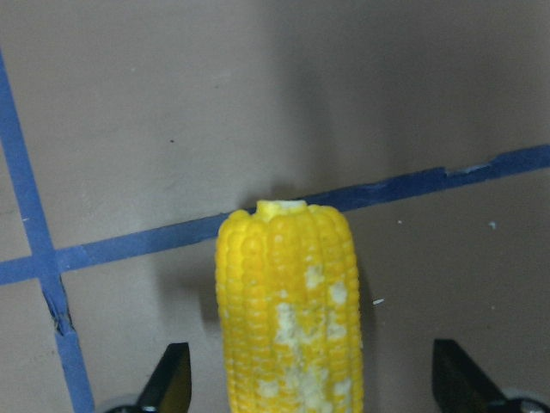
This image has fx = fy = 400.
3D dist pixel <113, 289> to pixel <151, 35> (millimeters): 108
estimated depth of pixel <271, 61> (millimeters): 164
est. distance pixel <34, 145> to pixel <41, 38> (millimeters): 44
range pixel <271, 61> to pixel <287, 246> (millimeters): 83
